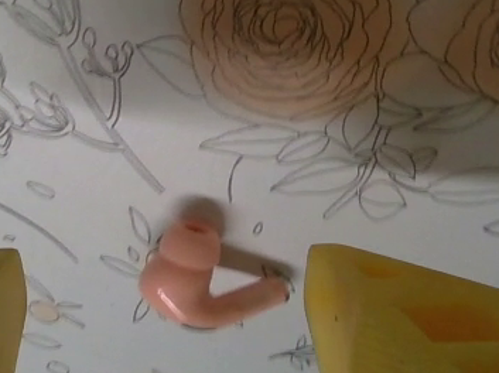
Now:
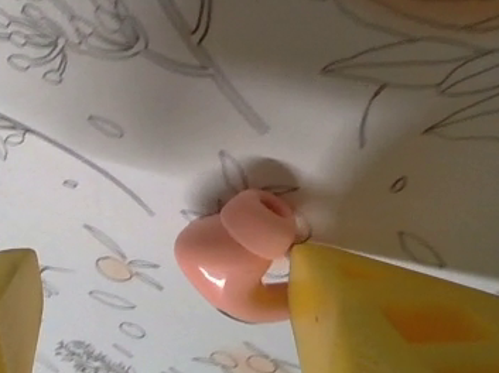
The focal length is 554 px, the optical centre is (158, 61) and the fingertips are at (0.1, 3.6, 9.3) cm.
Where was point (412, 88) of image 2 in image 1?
[260, 158]
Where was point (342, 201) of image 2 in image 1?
[220, 242]
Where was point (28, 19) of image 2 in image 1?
out of view
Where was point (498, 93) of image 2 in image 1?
[314, 161]
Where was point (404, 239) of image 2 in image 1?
[266, 271]
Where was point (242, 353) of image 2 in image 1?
out of view
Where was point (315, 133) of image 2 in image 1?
[198, 192]
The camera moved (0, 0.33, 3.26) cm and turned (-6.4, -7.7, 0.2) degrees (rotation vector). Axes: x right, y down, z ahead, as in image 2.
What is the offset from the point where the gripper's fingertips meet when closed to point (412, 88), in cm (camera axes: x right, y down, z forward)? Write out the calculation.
Same point in image 1: (260, 158)
Lens distortion: small
With the camera's turn undone = (260, 158) rotated by (6.4, 7.7, -0.2) degrees = (338, 97)
Parallax in x = 338 - 412 = -74 px
Pixels from centre = 338 - 158 = 180 px
Depth = (focal length × move right - pixels from centre × move ahead) / parallax = (554 × 0 - 180 × 3.26) / (-74) = (0 - 586.8) / (-74) = -586.8 / (-74) = 7.9 cm
Right of the camera = (x - centre x) × depth / focal length = (412 - 158) × 7.9 / 554 = 3.6 cm
Down from the camera = (y - centre y) × depth / focal length = (88 - 61) × 7.9 / 554 = 0.4 cm
From the fingertips = (right, down, depth) - fingertips = (3.6, 0.4, 7.9) - (0.1, 3.6, 9.3) = (3.5, -3.2, -1.4) cm
Between the fingers? no
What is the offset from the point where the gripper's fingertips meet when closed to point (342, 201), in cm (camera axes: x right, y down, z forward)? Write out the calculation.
Same point in image 1: (220, 242)
Lens distortion: small
With the camera's turn undone = (220, 242) rotated by (6.4, 7.7, -0.2) degrees = (295, 179)
Parallax in x = 295 - 342 = -47 px
Pixels from centre = 295 - 158 = 137 px
Depth = (focal length × move right - pixels from centre × move ahead) / parallax = (554 × 0 - 137 × 3.26) / (-47) = (0 - 446.62) / (-47) = -446.62 / (-47) = 9.5 cm
Right of the camera = (x - centre x) × depth / focal length = (342 - 158) × 9.5 / 554 = 3.2 cm
Down from the camera = (y - centre y) × depth / focal length = (201 - 61) × 9.5 / 554 = 2.4 cm
From the fingertips = (right, down, depth) - fingertips = (3.2, 2.4, 9.5) - (0.1, 3.6, 9.3) = (3.1, -1.2, 0.2) cm
Between the fingers? maybe
